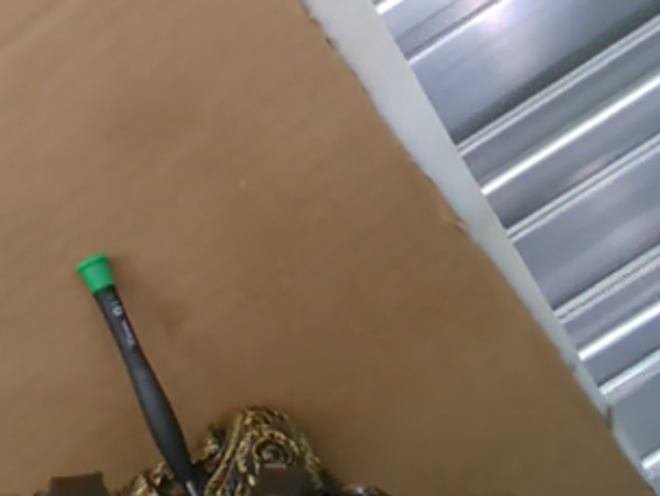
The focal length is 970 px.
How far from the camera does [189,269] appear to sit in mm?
346

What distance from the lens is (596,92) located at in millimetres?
375

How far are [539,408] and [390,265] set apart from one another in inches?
3.40

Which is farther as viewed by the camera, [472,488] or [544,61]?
[472,488]

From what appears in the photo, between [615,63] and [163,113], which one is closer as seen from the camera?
[163,113]

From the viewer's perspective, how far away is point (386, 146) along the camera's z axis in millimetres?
353

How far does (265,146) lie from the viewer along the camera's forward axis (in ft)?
1.12

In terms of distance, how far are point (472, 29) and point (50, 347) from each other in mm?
189

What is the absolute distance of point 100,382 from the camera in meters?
0.35

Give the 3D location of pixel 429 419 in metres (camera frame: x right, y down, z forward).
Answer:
(0.037, 0.065, 0.384)

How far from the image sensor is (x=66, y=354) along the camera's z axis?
34.3 centimetres

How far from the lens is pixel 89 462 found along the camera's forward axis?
356mm

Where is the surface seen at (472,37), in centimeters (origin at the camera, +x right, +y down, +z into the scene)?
(5.1, -7.5, 35.8)

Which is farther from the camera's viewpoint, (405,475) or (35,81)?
(405,475)

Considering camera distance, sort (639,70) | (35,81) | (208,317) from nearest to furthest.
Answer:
1. (35,81)
2. (208,317)
3. (639,70)

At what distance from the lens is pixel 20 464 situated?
0.35 m

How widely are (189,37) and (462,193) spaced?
0.12 metres

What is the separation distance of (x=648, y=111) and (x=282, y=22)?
0.472ft

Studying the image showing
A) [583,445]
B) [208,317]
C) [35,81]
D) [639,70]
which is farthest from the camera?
[583,445]

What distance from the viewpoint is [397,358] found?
0.38 meters

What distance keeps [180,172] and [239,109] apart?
1.17 inches

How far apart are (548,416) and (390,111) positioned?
0.14m

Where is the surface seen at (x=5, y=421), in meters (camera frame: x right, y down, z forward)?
(-0.117, 0.063, 0.344)
